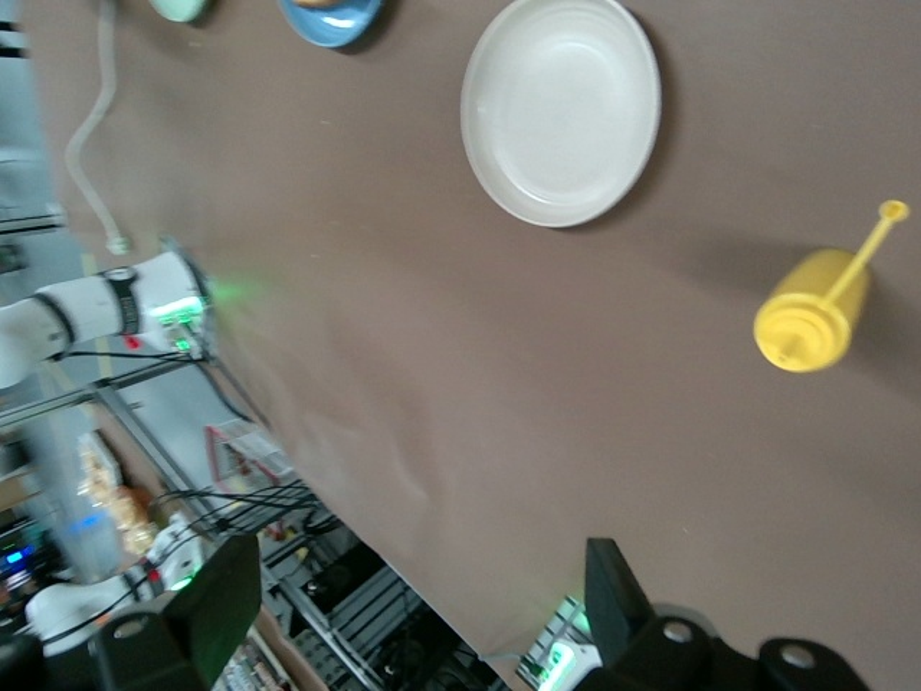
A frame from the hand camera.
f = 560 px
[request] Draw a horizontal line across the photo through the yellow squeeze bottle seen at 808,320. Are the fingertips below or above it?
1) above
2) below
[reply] 2
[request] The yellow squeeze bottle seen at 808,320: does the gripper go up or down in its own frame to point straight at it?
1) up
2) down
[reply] 1
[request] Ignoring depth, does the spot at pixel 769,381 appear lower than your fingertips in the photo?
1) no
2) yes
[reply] 1
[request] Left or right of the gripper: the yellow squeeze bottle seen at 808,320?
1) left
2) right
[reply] 2
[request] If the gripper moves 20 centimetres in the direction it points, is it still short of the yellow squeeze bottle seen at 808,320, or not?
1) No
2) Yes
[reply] 1
